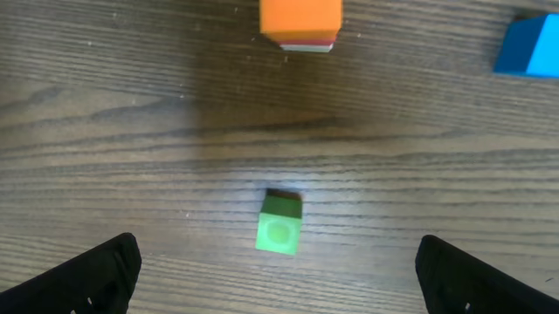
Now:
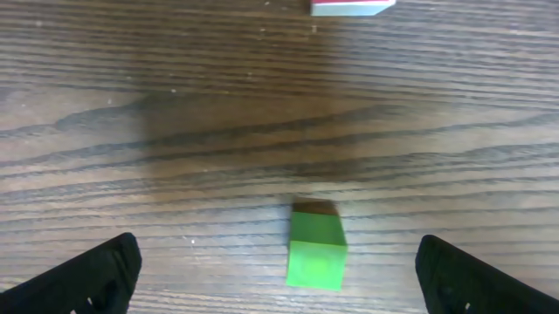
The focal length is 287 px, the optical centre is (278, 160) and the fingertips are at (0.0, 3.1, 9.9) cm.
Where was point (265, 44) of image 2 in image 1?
[250, 68]
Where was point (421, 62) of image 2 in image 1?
[362, 87]
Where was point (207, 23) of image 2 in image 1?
[209, 51]
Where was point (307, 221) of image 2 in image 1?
[275, 203]
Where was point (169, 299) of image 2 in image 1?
[165, 263]
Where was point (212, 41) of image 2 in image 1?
[212, 63]
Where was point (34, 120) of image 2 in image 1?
[75, 112]
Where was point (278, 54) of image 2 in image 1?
[259, 75]
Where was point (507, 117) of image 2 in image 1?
[426, 131]
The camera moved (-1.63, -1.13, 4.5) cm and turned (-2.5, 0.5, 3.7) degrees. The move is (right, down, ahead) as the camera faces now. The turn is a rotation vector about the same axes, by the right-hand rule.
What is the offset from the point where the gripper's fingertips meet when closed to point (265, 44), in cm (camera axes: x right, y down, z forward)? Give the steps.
In image 1: (250, 68)
Lens distortion: small
Corrected for the turn = (250, 68) rotated by (2.5, -0.5, -3.7) degrees = (241, 56)
Shift in x = 241 − 265 = -24 px
Pixels from centre = 241 − 278 = -37 px
Depth = (focal length × move right − pixels from centre × move ahead) ÷ shift = (287 × (-1.63) − (-37) × 4.5) ÷ (-24) = (-467.81 − (-166.5)) ÷ (-24) = -301.31 ÷ (-24) = 12.6 cm
Right of the camera = (x − centre x) × depth ÷ focal length = (265 − 278) × 12.6 ÷ 287 = -0.6 cm
Down from the camera = (y − centre y) × depth ÷ focal length = (44 − 160) × 12.6 ÷ 287 = -5.1 cm
From the fingertips = (right, down, depth) − fingertips = (-0.6, -5.1, 12.6) − (0.0, 3.1, 9.9) = (-0.6, -8.2, 2.7) cm
If I closed now, would that point be between the fingertips? no
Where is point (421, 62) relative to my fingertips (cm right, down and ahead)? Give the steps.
In image 1: (362, 87)
Lens distortion: small
Corrected for the turn = (362, 87) rotated by (2.5, -0.5, -3.7) degrees = (355, 68)
Shift in x = 355 − 421 = -66 px
Pixels from centre = 355 − 278 = 77 px
Depth = (focal length × move right − pixels from centre × move ahead) ÷ shift = (287 × (-1.63) − 77 × 4.5) ÷ (-66) = (-467.81 − 346.5) ÷ (-66) = -814.31 ÷ (-66) = 12.3 cm
Right of the camera = (x − centre x) × depth ÷ focal length = (421 − 278) × 12.3 ÷ 287 = 6.1 cm
Down from the camera = (y − centre y) × depth ÷ focal length = (62 − 160) × 12.3 ÷ 287 = -4.2 cm
From the fingertips = (right, down, depth) − fingertips = (6.1, -4.2, 12.3) − (0.0, 3.1, 9.9) = (6.1, -7.3, 2.4) cm
If I closed now, would that point be between the fingertips? no
